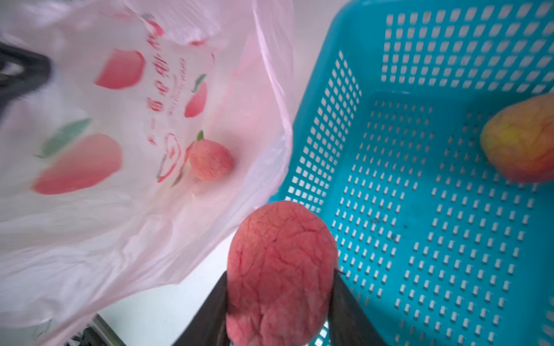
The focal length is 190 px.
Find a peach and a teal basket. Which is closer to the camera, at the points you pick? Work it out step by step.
Peach: pixel (283, 256), depth ≈ 7.6 cm
Teal basket: pixel (443, 233), depth ≈ 20.7 cm
Comparison: 7.6 < 20.7
Closer to the camera: peach
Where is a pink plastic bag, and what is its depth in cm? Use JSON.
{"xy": [164, 70], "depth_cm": 20.4}
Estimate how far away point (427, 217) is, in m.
0.216
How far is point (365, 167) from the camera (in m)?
0.257
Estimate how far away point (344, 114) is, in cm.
24.8
